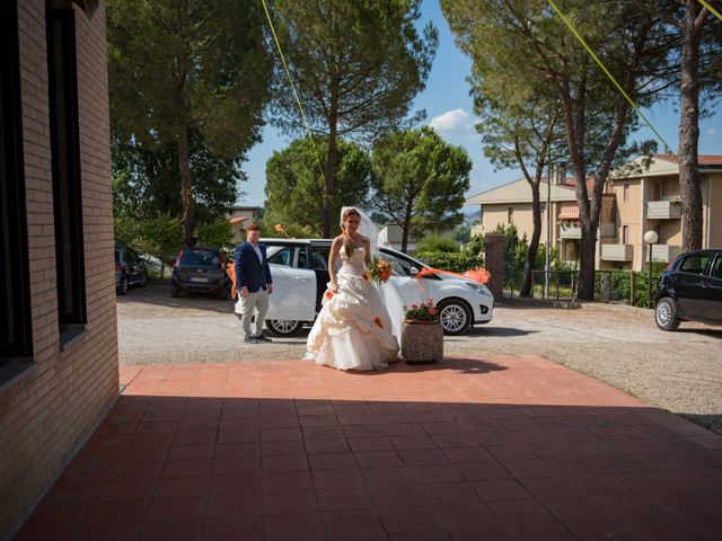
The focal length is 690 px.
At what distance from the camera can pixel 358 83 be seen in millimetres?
22594

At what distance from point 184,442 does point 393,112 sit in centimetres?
1940

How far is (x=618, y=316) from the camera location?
17188 millimetres

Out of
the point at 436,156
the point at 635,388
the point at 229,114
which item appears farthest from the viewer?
the point at 436,156

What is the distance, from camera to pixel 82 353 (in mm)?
5367

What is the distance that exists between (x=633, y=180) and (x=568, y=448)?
147ft

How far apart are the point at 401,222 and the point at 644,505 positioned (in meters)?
43.1

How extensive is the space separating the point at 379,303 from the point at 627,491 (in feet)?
15.2

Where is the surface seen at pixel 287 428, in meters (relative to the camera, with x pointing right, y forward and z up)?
(-0.62, 5.74, -1.32)

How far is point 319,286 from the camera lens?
11.8 meters

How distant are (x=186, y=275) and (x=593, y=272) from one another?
1301cm

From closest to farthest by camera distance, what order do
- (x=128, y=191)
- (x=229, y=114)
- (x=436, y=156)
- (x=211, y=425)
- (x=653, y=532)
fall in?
(x=653, y=532) < (x=211, y=425) < (x=229, y=114) < (x=128, y=191) < (x=436, y=156)

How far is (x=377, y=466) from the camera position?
4867 millimetres

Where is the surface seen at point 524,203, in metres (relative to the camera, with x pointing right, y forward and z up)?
(13.65, 57.59, 5.62)

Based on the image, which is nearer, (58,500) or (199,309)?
(58,500)

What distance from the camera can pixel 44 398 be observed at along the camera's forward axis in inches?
170

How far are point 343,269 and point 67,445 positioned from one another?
4.37 metres

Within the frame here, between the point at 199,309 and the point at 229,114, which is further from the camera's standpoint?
the point at 229,114

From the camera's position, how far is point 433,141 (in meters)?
46.1

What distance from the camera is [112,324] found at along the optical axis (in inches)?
260

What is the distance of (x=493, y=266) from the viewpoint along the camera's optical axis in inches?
874

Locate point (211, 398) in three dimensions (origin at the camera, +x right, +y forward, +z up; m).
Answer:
(-1.47, 6.77, -1.26)

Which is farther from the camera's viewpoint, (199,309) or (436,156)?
(436,156)
